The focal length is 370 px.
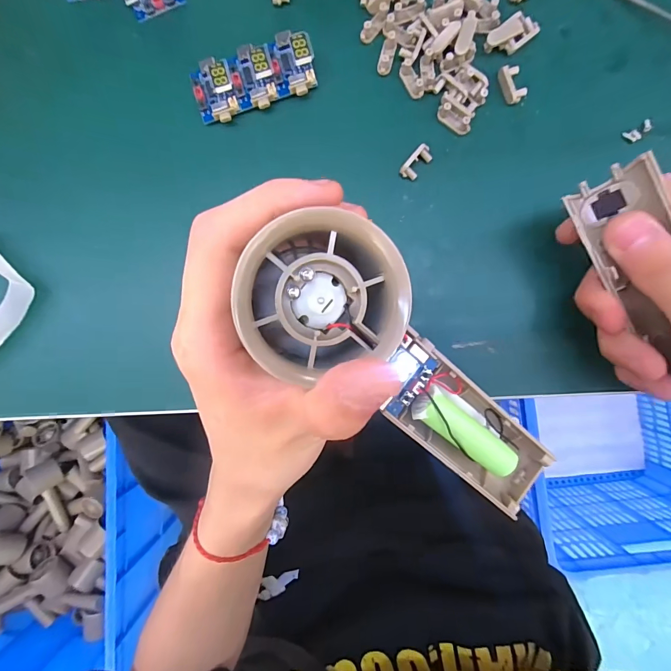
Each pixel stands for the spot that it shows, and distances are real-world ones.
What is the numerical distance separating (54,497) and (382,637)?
2.600 feet

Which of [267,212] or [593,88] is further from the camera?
[593,88]

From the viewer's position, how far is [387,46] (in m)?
0.20

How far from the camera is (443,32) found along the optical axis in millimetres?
189

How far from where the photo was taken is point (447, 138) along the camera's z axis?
0.20 meters

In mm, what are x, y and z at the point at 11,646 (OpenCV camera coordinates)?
(-620, 594, 700)

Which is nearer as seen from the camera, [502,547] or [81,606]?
[502,547]

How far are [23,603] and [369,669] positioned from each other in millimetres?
810

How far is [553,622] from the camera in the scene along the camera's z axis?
0.29 meters

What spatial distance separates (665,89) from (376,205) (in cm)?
16.0

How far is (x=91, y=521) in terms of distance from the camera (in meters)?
0.74

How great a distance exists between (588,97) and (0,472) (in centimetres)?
116.1

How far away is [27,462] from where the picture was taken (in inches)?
31.51

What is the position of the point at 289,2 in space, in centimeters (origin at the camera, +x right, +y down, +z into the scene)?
(-2.5, -18.1, 19.9)

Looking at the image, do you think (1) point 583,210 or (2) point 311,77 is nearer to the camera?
(1) point 583,210

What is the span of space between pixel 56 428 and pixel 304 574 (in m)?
0.75

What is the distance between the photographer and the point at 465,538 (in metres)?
0.33

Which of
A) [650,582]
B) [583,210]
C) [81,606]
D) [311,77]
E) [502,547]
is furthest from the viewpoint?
[650,582]

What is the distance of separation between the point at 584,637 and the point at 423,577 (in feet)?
0.44

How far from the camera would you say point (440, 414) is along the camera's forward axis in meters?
0.15

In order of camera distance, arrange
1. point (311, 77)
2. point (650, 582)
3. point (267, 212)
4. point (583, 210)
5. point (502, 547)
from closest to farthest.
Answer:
point (267, 212) → point (583, 210) → point (311, 77) → point (502, 547) → point (650, 582)

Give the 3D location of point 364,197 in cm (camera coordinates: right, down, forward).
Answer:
(1.6, -7.6, 20.2)

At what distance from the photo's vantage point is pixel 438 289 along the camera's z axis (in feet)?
0.66
